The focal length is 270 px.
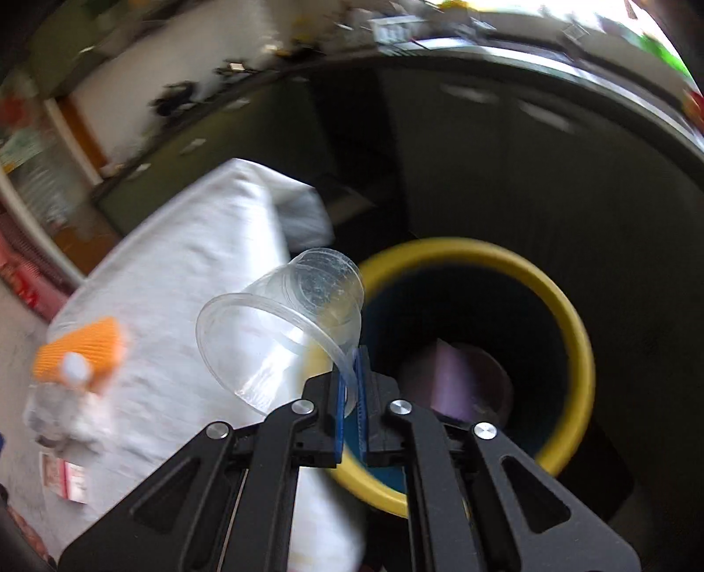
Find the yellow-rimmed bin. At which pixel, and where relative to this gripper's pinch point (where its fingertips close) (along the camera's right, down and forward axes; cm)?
(567, 321), offset (17.6, -1.0, 3.7)

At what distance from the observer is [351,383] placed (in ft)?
0.316

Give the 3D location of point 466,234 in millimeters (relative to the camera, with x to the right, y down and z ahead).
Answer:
(338, -158, 717)

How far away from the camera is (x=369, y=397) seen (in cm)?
8.1

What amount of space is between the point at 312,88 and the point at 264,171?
0.885m

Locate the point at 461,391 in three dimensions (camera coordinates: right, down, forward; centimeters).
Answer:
(11.3, 10.3, 24.2)

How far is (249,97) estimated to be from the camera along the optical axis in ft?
3.563

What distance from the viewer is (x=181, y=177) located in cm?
118.6

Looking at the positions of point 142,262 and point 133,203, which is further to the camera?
point 133,203

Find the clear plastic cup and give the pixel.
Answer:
(286, 335)

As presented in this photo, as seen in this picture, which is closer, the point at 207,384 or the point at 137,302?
the point at 207,384

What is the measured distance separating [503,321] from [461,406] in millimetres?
98

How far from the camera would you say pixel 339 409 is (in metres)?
0.079

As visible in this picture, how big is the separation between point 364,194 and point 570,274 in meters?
1.033

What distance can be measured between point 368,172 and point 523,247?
2.427 ft

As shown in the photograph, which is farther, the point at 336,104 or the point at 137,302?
the point at 336,104

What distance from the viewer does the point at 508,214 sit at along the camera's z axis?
50.9cm

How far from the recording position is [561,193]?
1.130ft

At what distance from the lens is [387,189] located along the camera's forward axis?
3.317 ft
